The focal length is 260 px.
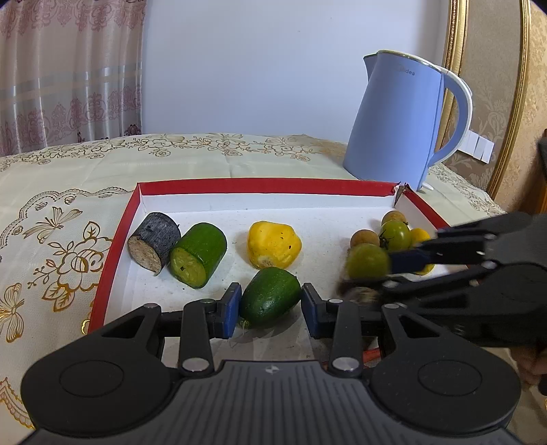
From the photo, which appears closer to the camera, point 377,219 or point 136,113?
point 377,219

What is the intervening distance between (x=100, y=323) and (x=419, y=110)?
45.4cm

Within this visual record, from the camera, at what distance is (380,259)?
0.176m

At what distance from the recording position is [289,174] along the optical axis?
14.60 inches

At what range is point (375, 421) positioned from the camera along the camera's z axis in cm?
4.0

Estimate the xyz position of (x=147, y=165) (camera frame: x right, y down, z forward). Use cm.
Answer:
(-18.1, -9.0, 33.5)

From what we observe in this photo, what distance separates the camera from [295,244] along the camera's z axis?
20.4 centimetres

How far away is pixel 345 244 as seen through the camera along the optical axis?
0.241 metres

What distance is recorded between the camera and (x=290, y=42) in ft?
2.557

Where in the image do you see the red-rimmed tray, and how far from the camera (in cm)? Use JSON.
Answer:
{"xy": [120, 236], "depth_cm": 16.7}

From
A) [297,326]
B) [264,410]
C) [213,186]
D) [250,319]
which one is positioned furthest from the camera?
[213,186]

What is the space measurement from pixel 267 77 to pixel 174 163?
2.401 feet

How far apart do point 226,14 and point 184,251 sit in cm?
105.0

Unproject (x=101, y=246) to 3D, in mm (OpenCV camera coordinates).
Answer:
(-153, 17, 192)

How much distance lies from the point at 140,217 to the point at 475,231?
28.6cm

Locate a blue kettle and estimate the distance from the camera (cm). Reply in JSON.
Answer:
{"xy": [400, 120], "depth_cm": 33.4}

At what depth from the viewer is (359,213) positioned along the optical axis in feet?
0.954

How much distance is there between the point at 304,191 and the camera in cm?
27.4

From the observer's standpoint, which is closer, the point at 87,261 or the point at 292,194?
the point at 87,261
